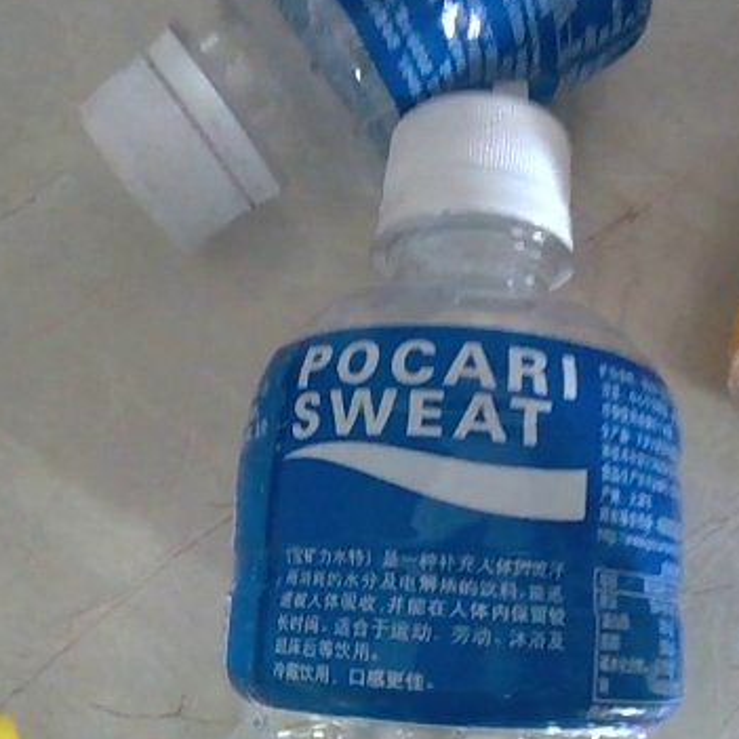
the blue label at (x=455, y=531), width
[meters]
0.057

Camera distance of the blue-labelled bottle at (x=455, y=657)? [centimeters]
9.0

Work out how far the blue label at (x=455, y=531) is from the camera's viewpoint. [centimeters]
9.3

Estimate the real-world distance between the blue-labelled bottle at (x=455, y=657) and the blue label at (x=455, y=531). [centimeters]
1.4

